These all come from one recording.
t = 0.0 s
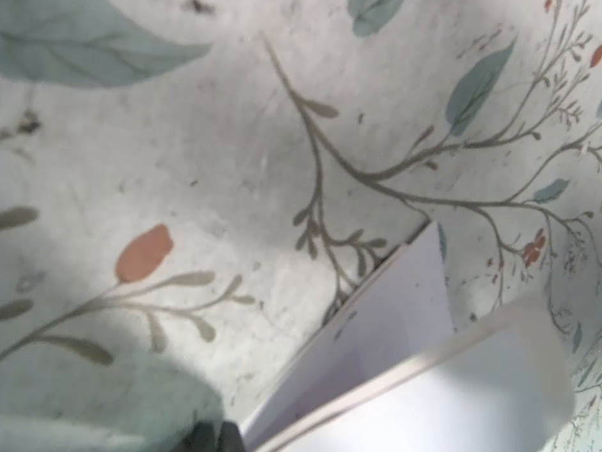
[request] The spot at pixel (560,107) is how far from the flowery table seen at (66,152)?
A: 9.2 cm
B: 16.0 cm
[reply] B
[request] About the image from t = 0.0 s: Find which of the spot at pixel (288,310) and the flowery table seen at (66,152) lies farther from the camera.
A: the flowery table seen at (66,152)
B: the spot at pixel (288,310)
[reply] B
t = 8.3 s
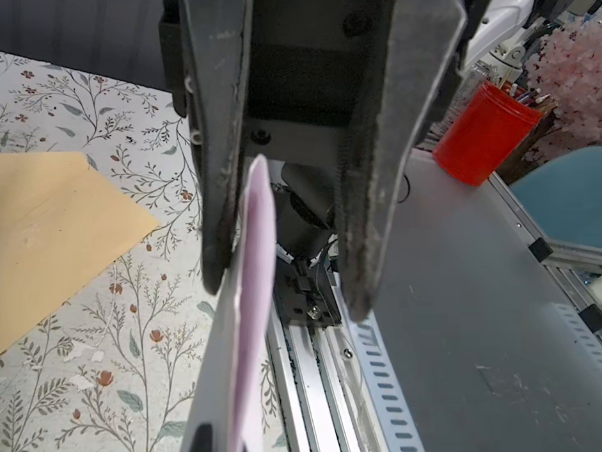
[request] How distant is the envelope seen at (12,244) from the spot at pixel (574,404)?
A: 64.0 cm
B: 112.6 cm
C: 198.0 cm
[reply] A
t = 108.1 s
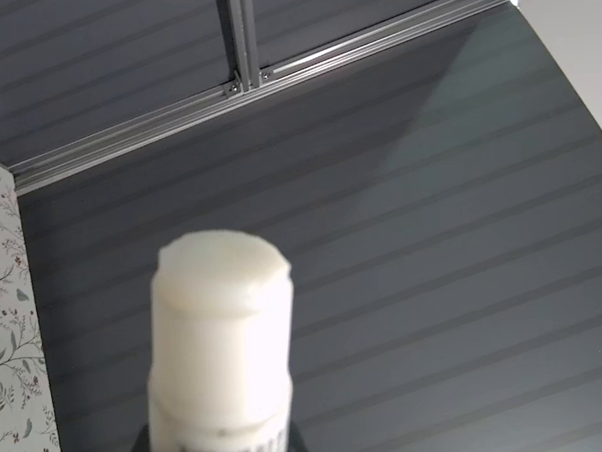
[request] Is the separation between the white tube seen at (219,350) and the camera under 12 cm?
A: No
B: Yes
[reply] B
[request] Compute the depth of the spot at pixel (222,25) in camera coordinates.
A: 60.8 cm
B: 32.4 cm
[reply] A
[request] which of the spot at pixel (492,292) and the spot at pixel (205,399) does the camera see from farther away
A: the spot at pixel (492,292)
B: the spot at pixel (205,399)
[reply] A
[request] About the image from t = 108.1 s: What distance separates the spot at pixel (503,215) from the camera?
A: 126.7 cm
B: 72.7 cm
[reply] B
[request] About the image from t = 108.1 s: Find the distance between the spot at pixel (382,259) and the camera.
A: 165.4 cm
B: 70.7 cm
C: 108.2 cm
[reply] B
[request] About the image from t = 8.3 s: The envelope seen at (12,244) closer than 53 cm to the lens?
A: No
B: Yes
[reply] B
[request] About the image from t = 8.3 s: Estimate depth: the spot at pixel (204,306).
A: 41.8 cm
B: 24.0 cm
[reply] A
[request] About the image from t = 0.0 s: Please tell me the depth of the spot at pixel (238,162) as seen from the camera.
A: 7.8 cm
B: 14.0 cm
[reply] A
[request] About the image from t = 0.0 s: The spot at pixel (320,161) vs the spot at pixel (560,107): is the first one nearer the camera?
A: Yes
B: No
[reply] A
